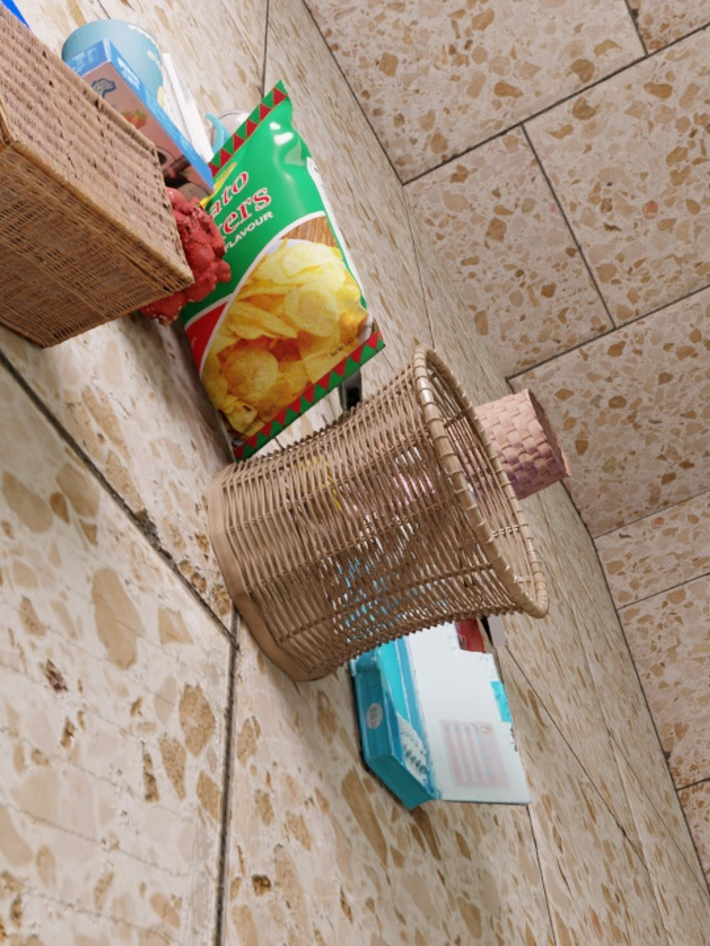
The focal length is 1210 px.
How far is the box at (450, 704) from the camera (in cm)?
110.9
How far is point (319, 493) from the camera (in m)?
1.148
